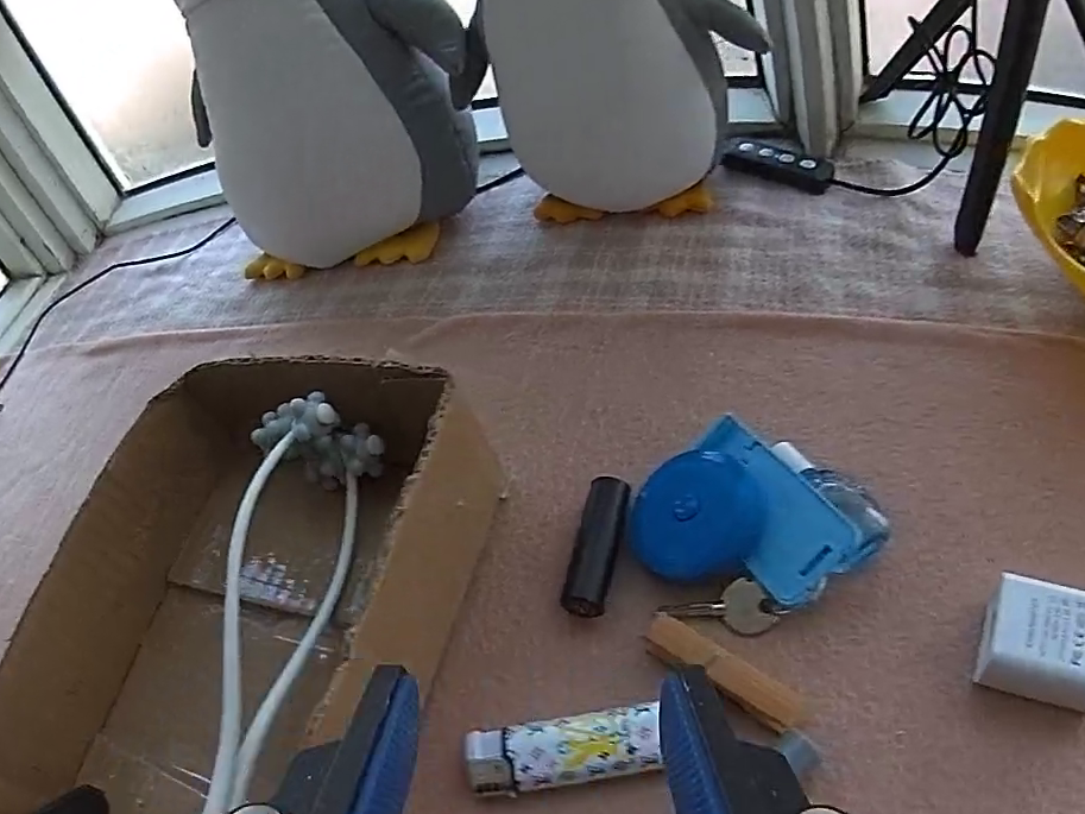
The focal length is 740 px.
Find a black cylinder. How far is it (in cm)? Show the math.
Position in the image: (594, 544)
Edges: (578, 617), (616, 477)
Apparent size = sqrt((616 - 578)**2 + (617 - 477)**2) = 145 px
Actual size ~ 5.5 cm
Distance = focal length * actual size / apparent size = 740 * 5.5 / 145 = 28.1 cm
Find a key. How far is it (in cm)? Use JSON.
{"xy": [743, 617], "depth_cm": 24.5}
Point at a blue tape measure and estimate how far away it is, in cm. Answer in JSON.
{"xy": [725, 521], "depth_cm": 24.5}
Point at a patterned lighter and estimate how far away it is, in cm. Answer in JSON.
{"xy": [571, 742], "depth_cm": 22.8}
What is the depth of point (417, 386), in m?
0.272
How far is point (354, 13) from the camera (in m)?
0.332
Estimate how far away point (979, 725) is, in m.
0.199
